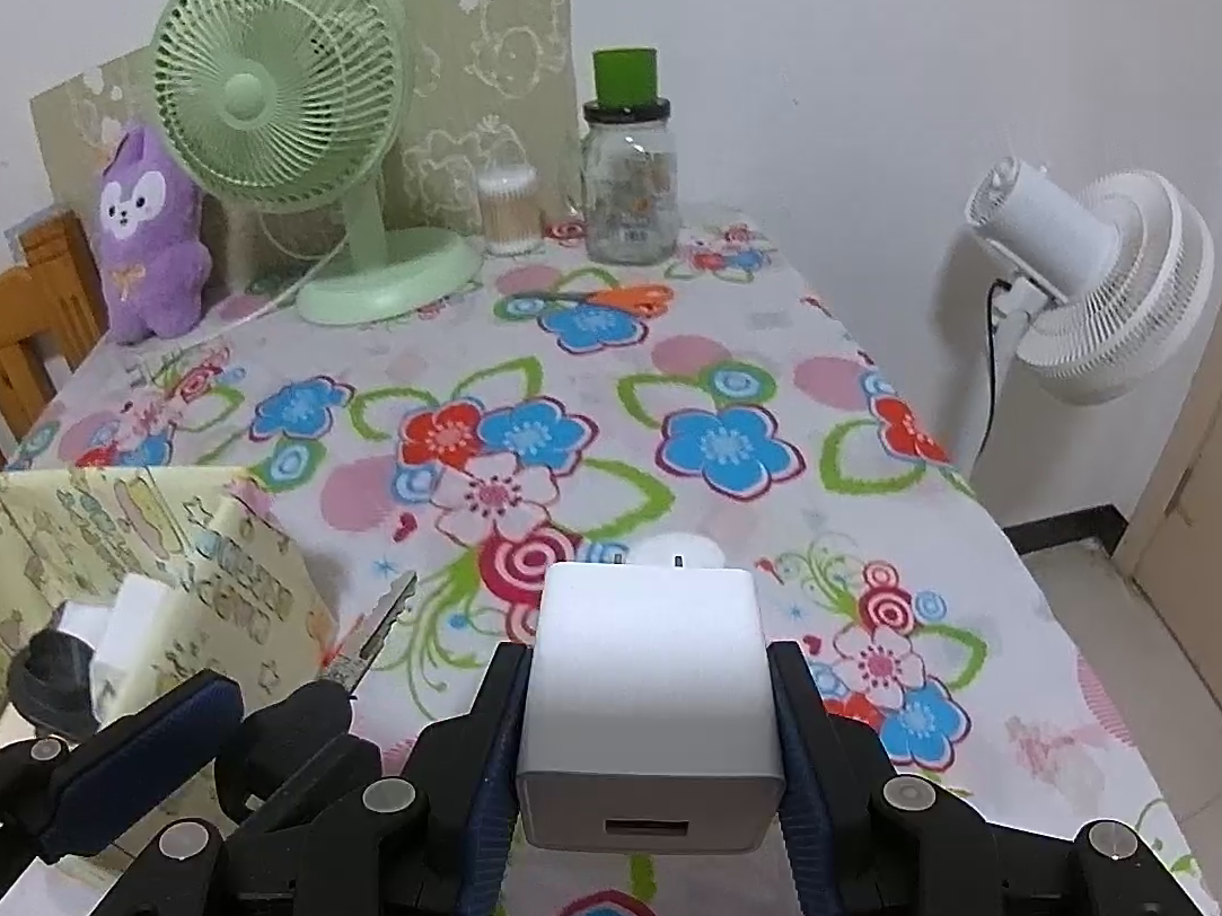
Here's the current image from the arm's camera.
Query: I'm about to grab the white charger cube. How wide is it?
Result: 0.038 m or so.
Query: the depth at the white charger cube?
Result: I'd say 0.102 m.
